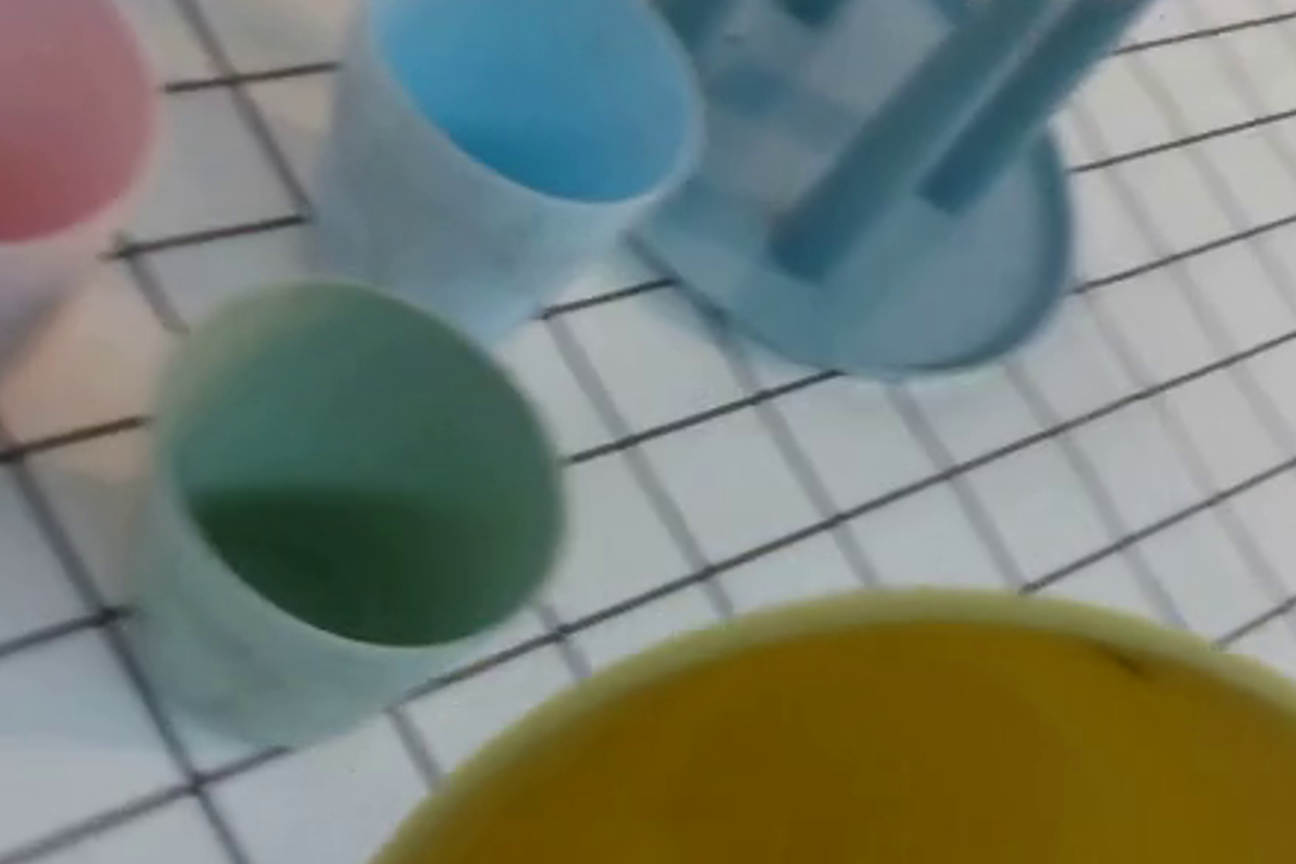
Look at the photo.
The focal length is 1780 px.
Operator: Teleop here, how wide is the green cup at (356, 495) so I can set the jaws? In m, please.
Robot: ~0.076 m
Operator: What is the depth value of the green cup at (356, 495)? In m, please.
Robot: ~0.391 m
